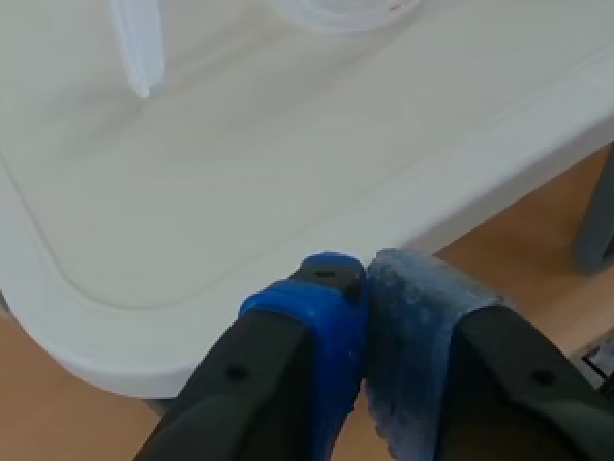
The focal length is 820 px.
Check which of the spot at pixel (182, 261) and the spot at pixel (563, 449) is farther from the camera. The spot at pixel (182, 261).
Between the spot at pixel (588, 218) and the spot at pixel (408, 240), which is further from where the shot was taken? The spot at pixel (588, 218).
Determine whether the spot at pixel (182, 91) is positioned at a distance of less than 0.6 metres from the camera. Yes.
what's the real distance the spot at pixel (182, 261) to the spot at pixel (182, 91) Around 0.072 metres.
